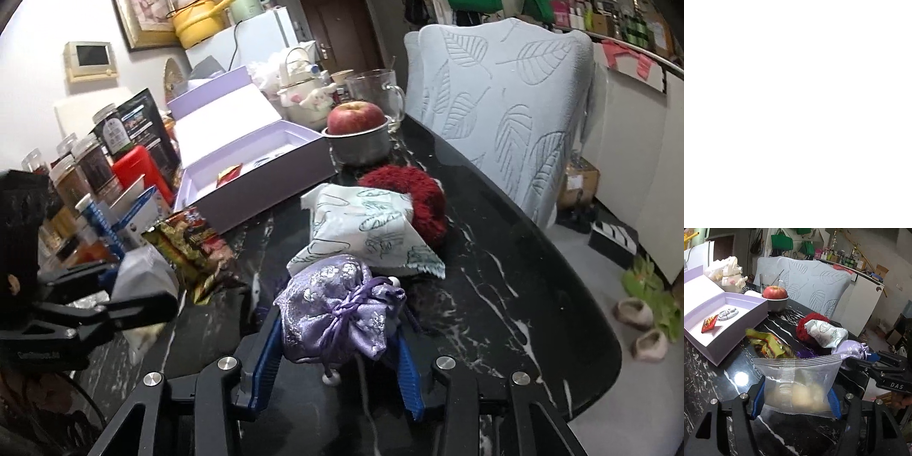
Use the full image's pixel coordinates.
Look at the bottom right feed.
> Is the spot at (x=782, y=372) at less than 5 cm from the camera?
no
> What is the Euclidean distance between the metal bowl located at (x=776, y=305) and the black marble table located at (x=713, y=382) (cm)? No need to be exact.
27 cm
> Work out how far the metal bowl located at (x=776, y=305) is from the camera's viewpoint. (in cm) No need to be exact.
32 cm
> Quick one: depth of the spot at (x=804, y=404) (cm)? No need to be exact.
8 cm
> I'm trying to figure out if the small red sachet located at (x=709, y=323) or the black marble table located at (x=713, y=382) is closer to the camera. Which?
the black marble table
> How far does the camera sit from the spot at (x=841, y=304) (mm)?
1458 mm
